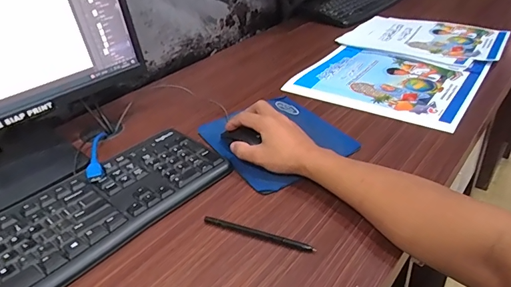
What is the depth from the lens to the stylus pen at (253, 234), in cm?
44.0
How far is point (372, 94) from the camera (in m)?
0.744
